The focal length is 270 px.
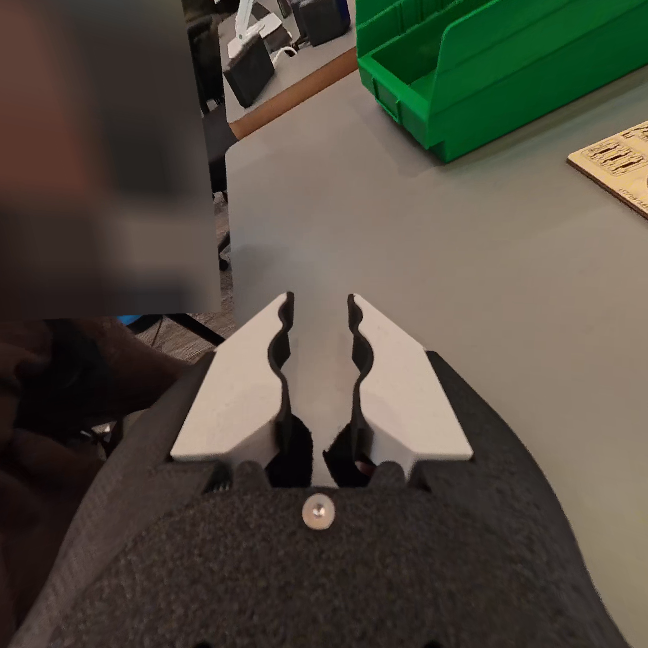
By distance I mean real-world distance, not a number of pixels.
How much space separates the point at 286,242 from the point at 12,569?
32.7 centimetres

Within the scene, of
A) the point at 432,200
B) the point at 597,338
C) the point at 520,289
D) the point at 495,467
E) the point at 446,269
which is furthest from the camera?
the point at 432,200

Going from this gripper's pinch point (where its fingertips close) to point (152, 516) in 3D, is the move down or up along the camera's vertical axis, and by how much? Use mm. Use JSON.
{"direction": "down", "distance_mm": 52}

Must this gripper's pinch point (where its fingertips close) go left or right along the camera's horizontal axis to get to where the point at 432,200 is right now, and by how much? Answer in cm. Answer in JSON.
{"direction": "right", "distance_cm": 10.1}

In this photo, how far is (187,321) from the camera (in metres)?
0.617

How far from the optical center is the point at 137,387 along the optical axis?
0.304 meters

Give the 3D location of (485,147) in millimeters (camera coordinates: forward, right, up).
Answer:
(257, 153, 167)

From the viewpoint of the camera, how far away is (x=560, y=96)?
23.5cm

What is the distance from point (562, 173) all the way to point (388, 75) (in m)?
0.202

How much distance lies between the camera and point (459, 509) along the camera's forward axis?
5.0cm

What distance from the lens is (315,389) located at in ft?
0.667

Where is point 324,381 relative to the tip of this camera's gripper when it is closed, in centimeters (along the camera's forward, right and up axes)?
(5.2, 0.1, -5.8)

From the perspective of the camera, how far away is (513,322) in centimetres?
17.4

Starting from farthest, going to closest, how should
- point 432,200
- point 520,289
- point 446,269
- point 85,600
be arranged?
point 432,200
point 446,269
point 520,289
point 85,600

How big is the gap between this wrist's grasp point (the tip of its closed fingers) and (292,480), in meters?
0.120

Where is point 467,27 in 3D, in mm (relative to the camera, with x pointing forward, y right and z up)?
(177, 93, 193)

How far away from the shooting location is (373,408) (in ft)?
0.242

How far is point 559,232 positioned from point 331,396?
0.649 feet

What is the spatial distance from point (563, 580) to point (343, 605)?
3.7 cm

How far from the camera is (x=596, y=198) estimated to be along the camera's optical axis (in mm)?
193

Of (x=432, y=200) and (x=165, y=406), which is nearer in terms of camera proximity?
(x=165, y=406)

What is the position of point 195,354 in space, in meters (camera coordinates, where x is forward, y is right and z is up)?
(1.228, -0.582, -0.139)

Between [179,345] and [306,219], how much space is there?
4.025 feet

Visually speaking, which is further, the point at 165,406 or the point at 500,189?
the point at 500,189

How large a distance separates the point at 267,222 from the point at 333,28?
451 mm

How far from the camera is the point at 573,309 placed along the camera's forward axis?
0.541ft

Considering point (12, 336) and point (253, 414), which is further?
point (12, 336)
